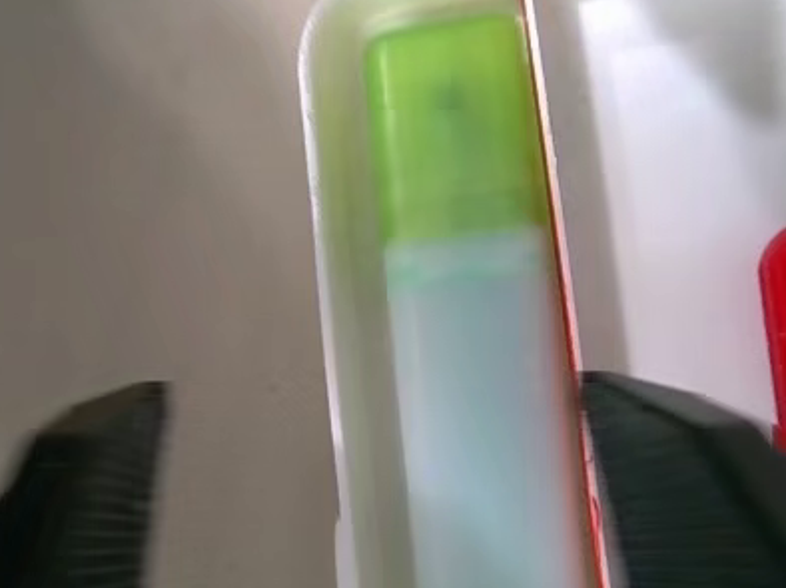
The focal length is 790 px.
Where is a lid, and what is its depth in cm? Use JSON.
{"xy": [457, 168], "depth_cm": 13.8}
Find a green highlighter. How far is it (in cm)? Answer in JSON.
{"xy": [475, 313], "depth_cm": 13.4}
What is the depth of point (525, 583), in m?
0.130
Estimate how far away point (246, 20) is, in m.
0.155
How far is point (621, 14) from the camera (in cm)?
13.2
